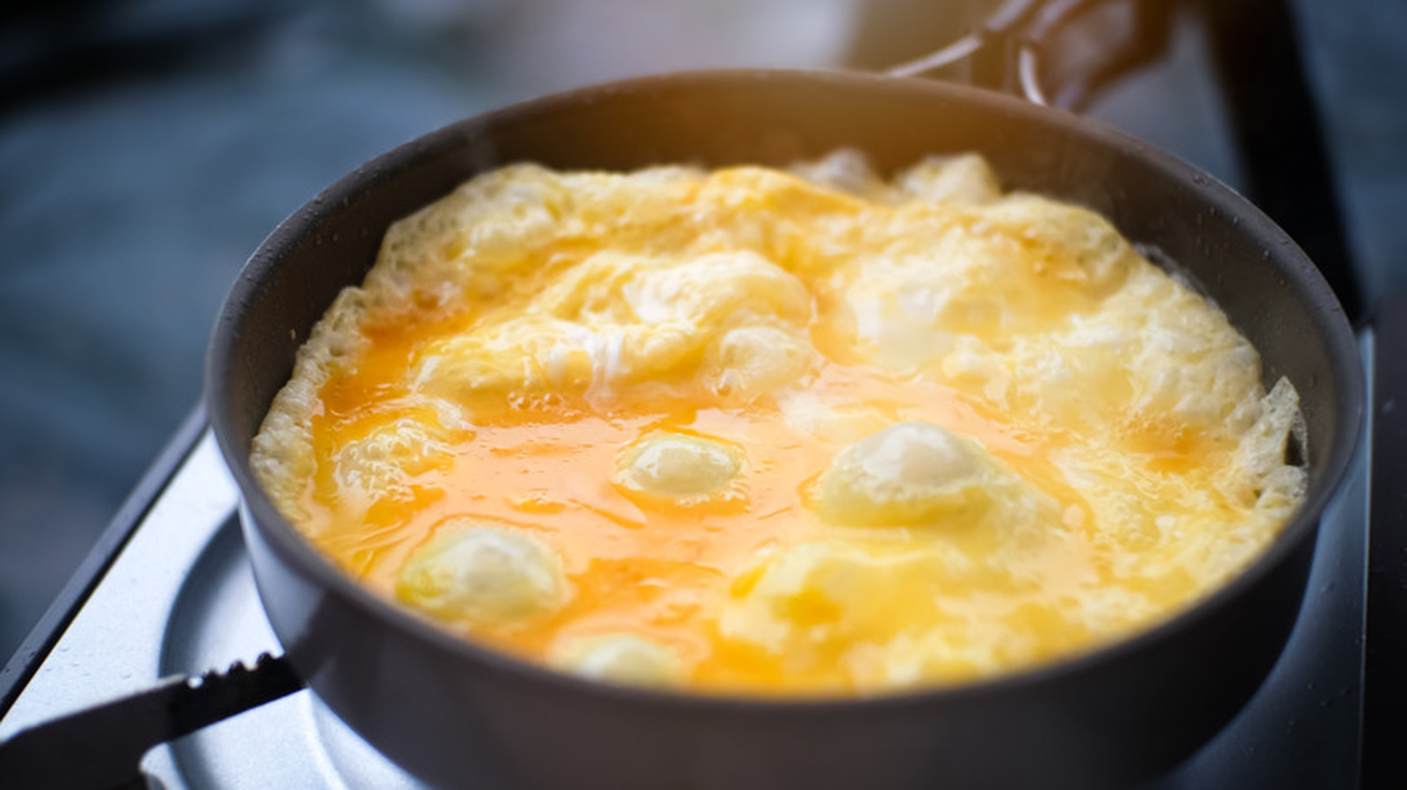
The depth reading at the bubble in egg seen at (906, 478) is 12.2 inches.
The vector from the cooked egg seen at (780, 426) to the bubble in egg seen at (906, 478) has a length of 1.5 inches.
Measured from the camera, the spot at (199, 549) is 14.1 inches away.
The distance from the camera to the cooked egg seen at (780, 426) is 13.5 inches.
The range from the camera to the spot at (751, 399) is 13.8 inches.
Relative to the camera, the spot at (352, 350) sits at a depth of 14.1 inches.
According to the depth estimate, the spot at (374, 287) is 14.6 inches from the camera.
